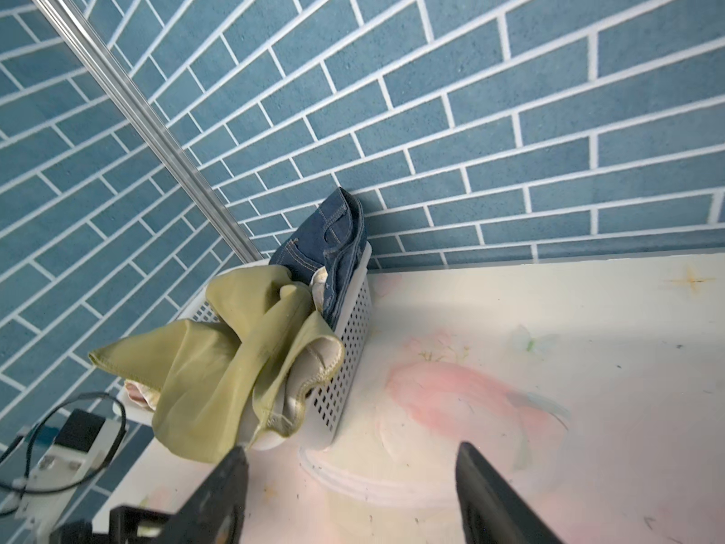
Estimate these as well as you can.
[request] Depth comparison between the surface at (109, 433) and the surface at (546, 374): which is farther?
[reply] surface at (546, 374)
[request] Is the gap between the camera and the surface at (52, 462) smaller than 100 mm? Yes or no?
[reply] No
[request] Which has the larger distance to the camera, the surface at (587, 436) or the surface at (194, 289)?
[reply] surface at (194, 289)
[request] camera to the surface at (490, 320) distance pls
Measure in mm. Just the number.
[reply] 375
